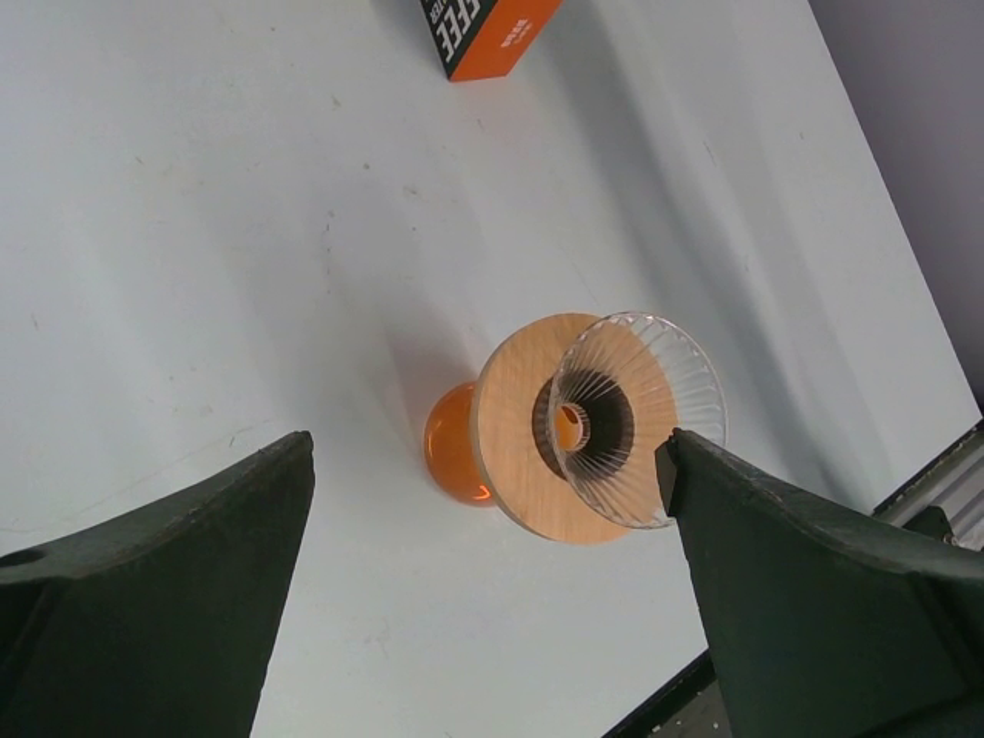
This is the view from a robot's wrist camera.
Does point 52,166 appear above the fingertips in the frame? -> Yes.
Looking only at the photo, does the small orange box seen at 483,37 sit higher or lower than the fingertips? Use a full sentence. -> The small orange box seen at 483,37 is higher in the photo.
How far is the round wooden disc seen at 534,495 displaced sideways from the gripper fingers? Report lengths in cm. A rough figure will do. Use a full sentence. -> The arm's lateral step to align the jaws with the round wooden disc seen at 534,495 is 2 cm to the right.
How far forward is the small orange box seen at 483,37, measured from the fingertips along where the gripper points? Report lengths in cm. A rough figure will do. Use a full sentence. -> The remaining forward travel before the fingers are even with the small orange box seen at 483,37 is 38 cm.
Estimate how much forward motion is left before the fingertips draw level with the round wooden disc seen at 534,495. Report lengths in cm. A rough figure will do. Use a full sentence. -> The axial distance from the jaws to the round wooden disc seen at 534,495 is 6 cm.
